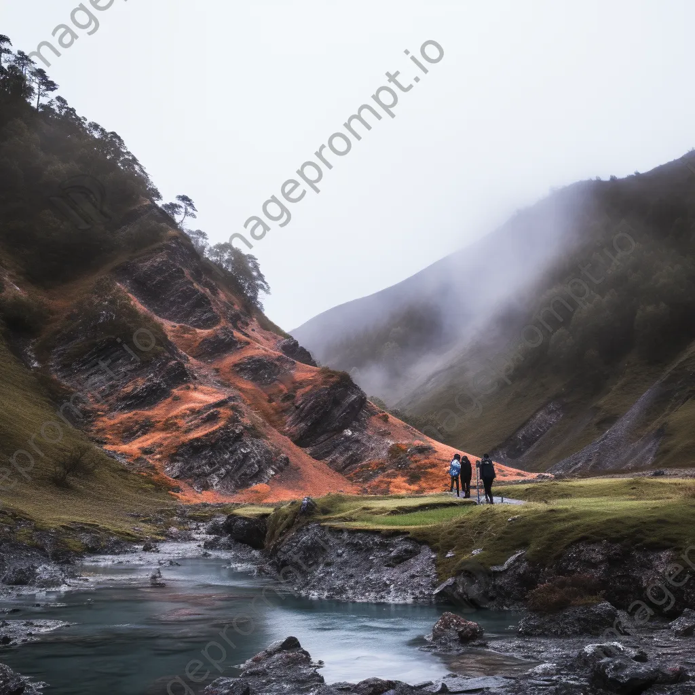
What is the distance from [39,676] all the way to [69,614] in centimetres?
816

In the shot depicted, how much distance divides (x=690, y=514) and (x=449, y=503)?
1396 centimetres

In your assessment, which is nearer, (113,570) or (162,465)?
(113,570)

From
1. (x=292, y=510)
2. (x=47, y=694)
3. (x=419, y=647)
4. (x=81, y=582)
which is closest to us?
(x=47, y=694)

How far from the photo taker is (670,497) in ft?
78.1

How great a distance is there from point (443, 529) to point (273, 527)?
16370mm

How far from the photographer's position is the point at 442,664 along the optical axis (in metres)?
15.8

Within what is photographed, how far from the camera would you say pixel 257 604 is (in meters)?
25.6

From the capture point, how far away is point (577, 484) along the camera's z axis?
1491 inches

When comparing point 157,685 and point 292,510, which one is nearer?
point 157,685

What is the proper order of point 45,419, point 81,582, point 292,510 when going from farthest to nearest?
point 45,419, point 292,510, point 81,582

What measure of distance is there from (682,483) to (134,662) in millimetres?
28523

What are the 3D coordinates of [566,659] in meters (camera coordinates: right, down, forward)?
(5.46, 7.78, 14.92)

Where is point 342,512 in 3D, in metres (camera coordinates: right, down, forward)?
(-0.30, 9.84, 35.75)

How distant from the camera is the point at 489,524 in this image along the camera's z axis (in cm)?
2525

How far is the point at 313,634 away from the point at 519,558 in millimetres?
7904

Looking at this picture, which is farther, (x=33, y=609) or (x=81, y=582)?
(x=81, y=582)

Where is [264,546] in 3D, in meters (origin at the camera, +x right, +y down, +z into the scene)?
(-5.97, 14.27, 42.97)

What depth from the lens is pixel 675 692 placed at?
39.7 feet

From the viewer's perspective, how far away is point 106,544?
141 ft

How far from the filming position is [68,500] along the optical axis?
2072 inches

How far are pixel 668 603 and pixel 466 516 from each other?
33.0 feet

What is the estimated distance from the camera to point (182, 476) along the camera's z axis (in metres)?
78.2
